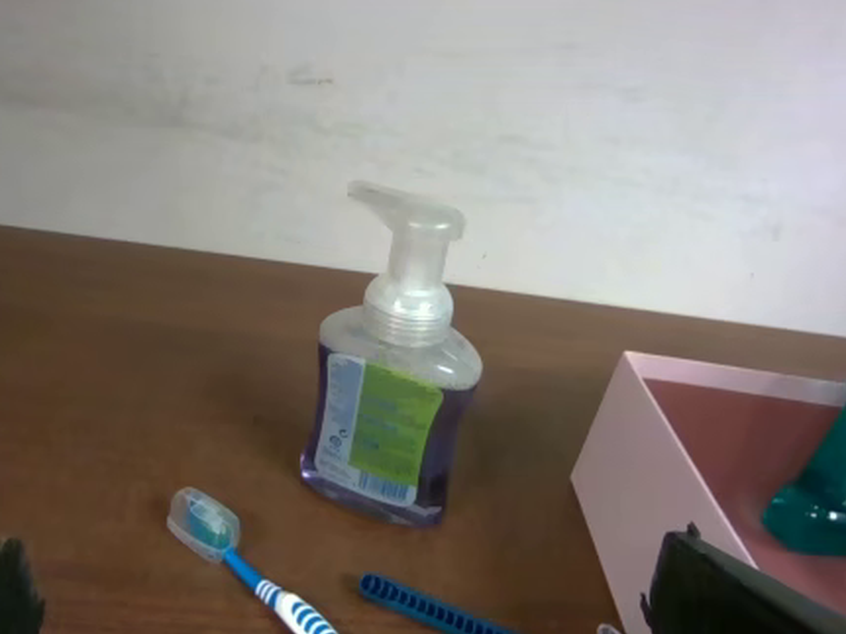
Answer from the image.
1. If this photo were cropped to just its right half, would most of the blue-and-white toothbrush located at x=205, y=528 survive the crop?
No
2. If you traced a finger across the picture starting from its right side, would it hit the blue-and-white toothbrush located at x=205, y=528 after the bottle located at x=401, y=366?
Yes
